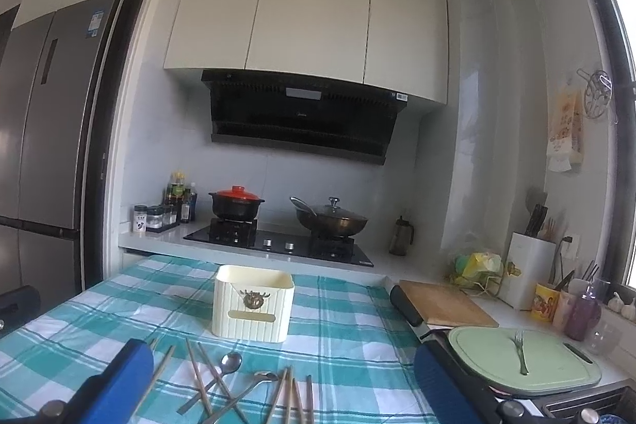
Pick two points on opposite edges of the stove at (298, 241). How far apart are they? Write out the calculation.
True size ≈ 70.2 cm
Opposite edges: (205, 227), (363, 252)
Apparent size = √((363 − 205)² + (252 − 227)²) = 160 px
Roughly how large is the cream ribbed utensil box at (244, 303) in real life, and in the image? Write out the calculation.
True size ≈ 15.6 cm
Opposite edges: (214, 300), (291, 309)
Apparent size = √((291 − 214)² + (309 − 300)²) = 78 px
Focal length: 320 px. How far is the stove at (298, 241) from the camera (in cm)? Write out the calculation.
Depth = focal length × true size ÷ apparent size = 320 × 70.2 ÷ 160 = 140.4 cm
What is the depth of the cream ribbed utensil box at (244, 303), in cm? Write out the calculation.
Depth = focal length × true size ÷ apparent size = 320 × 15.6 ÷ 78 = 64.0 cm
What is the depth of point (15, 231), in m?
1.11
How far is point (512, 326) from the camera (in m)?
0.70
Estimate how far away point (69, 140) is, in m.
1.01
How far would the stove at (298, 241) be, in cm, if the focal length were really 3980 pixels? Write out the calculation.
Depth = focal length × true size ÷ apparent size = 3980 × 70.2 ÷ 160 = 1746.2 cm
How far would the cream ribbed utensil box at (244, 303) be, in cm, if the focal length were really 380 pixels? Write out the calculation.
Depth = focal length × true size ÷ apparent size = 380 × 15.6 ÷ 78 = 76.0 cm
